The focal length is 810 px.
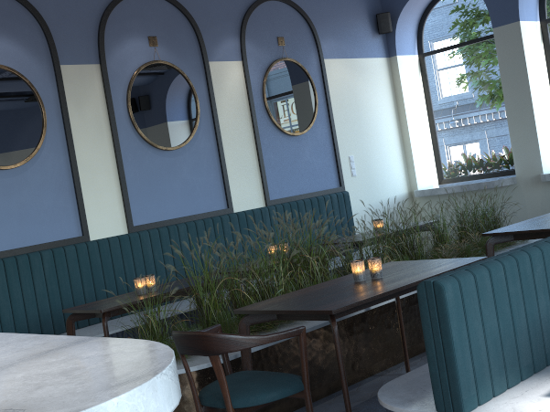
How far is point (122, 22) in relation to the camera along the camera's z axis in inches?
289

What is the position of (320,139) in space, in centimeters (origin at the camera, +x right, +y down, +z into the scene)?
(51, -75, 918)

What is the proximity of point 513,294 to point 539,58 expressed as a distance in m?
6.64

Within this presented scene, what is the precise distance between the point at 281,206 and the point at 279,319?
422 centimetres

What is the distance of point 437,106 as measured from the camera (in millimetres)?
10477

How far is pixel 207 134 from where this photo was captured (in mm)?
7957

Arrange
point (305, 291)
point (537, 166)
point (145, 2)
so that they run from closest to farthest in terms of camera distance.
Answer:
point (305, 291)
point (145, 2)
point (537, 166)

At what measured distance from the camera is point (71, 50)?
6924 millimetres

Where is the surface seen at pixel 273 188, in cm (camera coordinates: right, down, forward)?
(-2, -18, 855)

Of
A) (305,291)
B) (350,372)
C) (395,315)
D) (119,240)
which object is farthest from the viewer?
(119,240)

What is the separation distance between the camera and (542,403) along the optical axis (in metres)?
3.02

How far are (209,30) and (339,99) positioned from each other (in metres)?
2.04

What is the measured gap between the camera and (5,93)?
6.42 metres

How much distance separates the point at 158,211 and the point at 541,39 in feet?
16.1

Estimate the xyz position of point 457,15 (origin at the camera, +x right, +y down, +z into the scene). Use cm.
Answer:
(221, -232, 1013)

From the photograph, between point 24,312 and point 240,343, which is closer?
point 240,343

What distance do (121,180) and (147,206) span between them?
1.23 feet

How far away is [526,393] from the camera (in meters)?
3.17

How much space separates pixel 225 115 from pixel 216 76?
40 cm

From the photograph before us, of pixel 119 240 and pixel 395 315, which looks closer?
pixel 395 315

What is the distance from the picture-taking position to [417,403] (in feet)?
10.6

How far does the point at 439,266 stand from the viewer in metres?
4.80

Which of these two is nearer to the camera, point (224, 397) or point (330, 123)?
point (224, 397)
